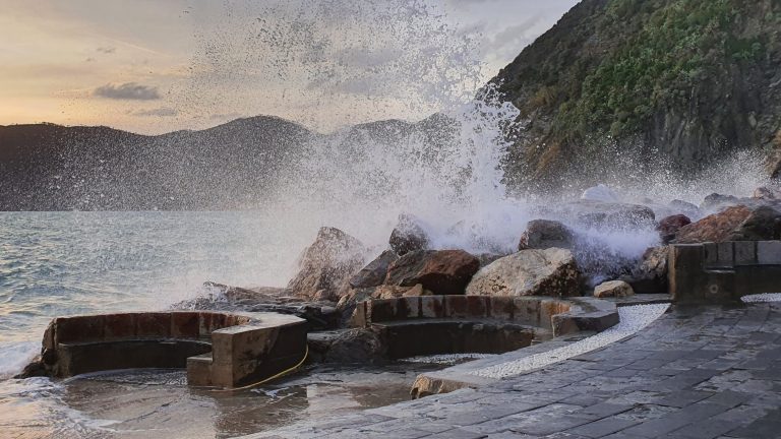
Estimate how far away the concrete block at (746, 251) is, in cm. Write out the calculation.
Endpoints: (745, 240), (745, 265)
Physical span ≈ 30.8 cm
Apparent span = 265 − 240 = 25 px
Focal length ≈ 770 px
Depth = focal length × physical span ÷ apparent span = 770 × 30.8 ÷ 25 = 948.6 cm
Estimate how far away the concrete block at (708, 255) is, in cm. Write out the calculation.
Endpoints: (693, 248), (719, 248)
Physical span ≈ 33.4 cm
Apparent span = 719 − 693 = 26 px
Depth = focal length × physical span ÷ apparent span = 770 × 33.4 ÷ 26 = 989.2 cm
